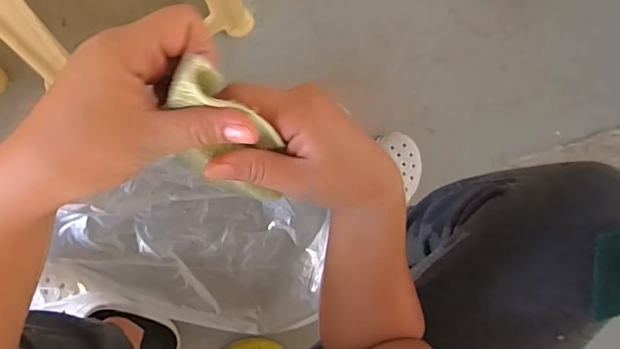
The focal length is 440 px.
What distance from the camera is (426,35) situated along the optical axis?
2.668ft

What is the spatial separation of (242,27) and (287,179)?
57.5 centimetres

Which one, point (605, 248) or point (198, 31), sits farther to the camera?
point (605, 248)

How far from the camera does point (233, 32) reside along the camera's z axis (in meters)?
0.750

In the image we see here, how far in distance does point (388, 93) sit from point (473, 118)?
18.4 cm

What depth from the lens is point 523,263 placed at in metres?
0.379

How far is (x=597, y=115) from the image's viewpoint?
0.860 metres

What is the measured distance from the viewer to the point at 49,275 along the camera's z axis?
2.189 ft

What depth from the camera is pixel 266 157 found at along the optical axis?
241 millimetres

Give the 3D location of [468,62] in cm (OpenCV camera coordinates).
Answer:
(29.4, -20.8, 80.8)

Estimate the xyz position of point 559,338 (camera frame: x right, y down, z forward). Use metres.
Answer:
(0.213, 0.139, 0.374)

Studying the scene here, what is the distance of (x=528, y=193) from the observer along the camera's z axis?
1.331ft

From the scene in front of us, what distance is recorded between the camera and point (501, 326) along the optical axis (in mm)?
386

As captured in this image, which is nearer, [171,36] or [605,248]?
[171,36]

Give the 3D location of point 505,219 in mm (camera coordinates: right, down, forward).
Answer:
(179, 41, 400)

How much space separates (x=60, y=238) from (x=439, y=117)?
2.188 ft

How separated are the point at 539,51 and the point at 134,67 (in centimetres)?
82.4

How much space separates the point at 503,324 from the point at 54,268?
0.618 m

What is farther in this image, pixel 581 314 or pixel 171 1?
pixel 171 1

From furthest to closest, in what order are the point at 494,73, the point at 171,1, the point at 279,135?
the point at 494,73
the point at 171,1
the point at 279,135

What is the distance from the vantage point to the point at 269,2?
2.507 feet

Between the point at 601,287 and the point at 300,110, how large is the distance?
0.950 ft

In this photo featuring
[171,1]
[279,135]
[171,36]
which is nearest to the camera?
[171,36]
